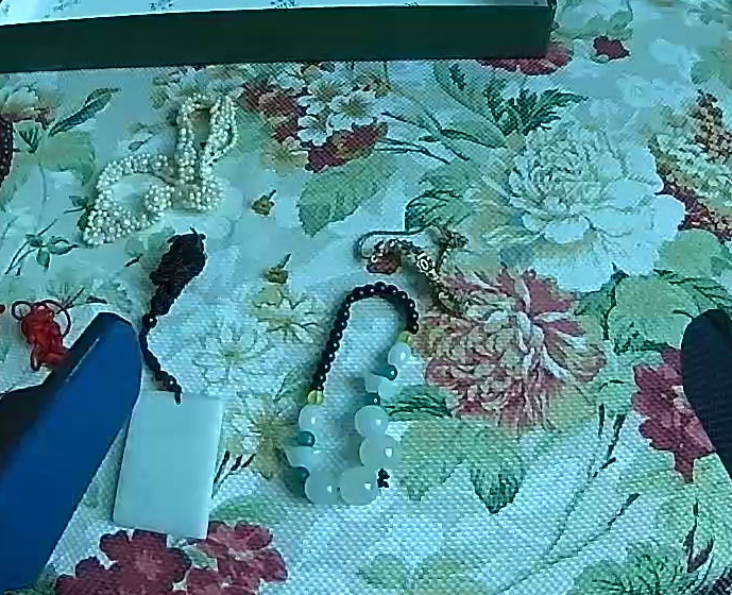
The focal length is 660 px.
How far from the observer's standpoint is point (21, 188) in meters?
0.297

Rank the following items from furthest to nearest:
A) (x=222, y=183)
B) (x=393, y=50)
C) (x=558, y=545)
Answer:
(x=393, y=50)
(x=222, y=183)
(x=558, y=545)

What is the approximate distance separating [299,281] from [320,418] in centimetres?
6.0

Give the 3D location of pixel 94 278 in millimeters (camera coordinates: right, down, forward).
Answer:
(-119, -3, 272)

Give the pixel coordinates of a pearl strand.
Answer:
(164, 174)

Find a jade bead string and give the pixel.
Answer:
(355, 435)

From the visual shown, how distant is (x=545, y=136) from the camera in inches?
11.85

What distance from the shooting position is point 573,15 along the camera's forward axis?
0.346m

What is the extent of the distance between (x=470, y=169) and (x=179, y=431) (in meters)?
0.171

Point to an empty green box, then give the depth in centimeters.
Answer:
(265, 38), 31.7 centimeters

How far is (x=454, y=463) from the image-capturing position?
230 mm

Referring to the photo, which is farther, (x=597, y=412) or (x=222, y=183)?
(x=222, y=183)

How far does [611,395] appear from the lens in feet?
0.781

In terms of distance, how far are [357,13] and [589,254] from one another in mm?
162

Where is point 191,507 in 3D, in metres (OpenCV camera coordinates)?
(-0.061, 0.077, 0.220)

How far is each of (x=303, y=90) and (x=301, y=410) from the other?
168 millimetres

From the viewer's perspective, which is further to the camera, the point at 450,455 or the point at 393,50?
the point at 393,50

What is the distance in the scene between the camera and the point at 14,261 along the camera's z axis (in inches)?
10.89

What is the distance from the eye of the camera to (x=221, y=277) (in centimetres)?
27.0

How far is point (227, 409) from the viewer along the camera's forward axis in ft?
0.797
